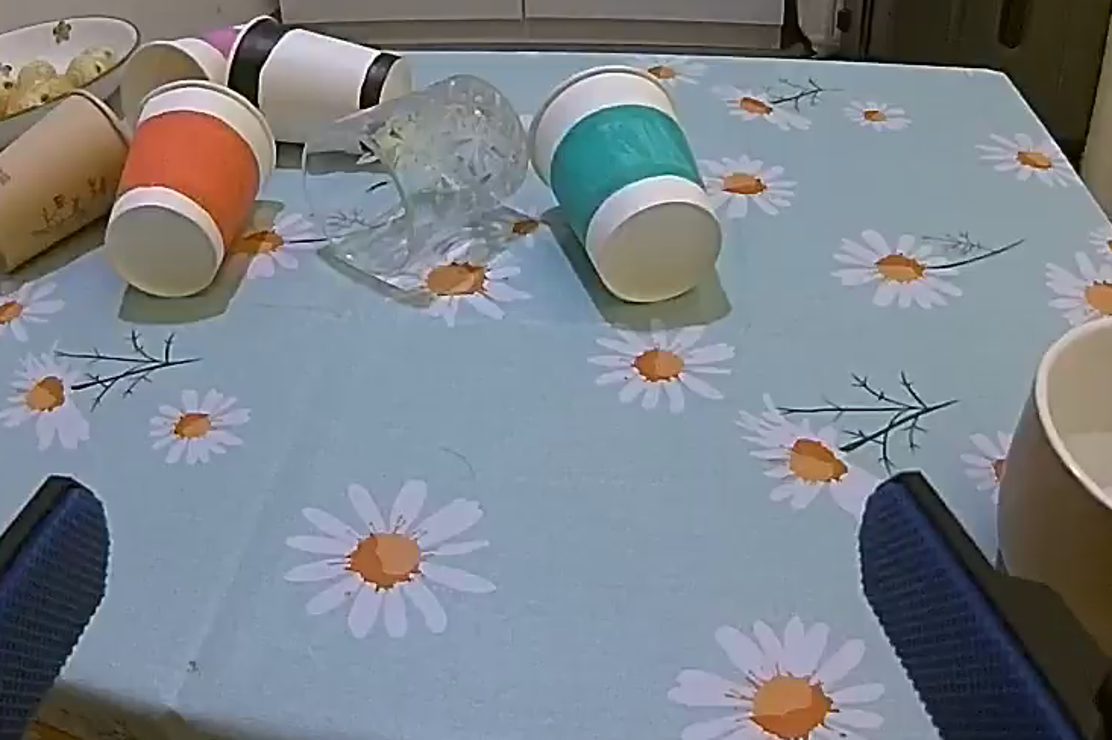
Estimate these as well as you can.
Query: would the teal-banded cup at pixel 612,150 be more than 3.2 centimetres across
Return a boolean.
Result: true
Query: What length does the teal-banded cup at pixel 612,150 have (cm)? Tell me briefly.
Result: It measures roughly 11.0 centimetres.
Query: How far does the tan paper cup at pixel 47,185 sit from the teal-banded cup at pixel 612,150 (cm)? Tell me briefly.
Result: Looks like 27.9 centimetres.
